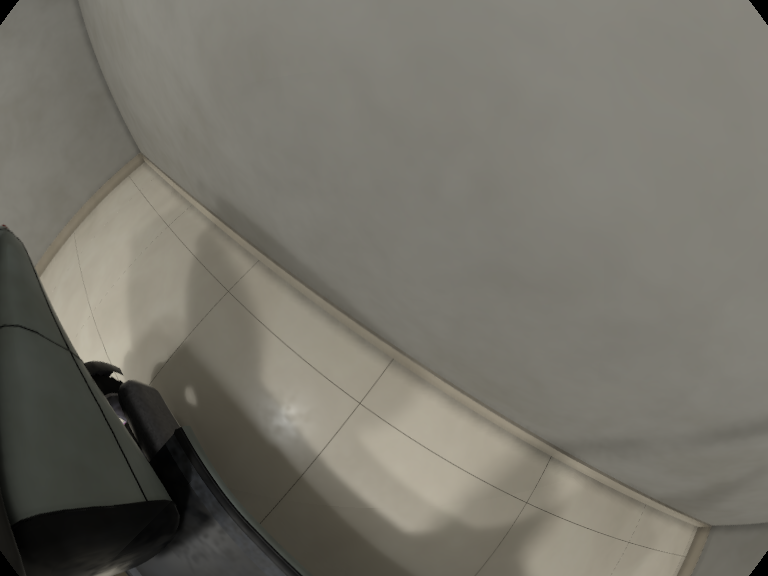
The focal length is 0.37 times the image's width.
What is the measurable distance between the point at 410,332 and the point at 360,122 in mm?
444

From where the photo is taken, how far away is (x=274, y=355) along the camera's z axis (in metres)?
0.801

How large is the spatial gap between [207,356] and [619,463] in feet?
4.123

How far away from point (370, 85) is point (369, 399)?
0.736 m

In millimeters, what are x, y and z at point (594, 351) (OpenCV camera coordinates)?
(266, 80, 278)

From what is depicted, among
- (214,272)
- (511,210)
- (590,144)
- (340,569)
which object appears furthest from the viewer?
(214,272)

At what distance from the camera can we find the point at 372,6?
0.471 feet

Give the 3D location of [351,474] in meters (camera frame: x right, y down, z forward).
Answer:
(-0.088, 0.506, 0.642)

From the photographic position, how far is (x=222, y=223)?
0.952 metres

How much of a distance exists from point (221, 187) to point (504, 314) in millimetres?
787

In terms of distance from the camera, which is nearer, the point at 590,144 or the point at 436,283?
the point at 590,144

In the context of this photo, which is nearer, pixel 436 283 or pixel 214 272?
pixel 436 283

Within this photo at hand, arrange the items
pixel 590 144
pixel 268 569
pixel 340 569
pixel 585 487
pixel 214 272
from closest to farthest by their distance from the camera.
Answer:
pixel 590 144 → pixel 268 569 → pixel 340 569 → pixel 585 487 → pixel 214 272

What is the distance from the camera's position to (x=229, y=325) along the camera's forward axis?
33.08 inches

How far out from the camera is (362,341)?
0.835 meters

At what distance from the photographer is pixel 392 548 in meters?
0.531

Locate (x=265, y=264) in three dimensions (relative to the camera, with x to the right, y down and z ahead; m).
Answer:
(-0.430, -0.085, 0.952)

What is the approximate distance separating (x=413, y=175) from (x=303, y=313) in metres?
0.695

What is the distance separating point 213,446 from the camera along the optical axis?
0.643m

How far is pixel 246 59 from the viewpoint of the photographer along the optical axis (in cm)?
25.4

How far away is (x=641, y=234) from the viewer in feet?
0.505

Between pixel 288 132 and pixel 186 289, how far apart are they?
0.877 metres

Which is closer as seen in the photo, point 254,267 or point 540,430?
point 540,430
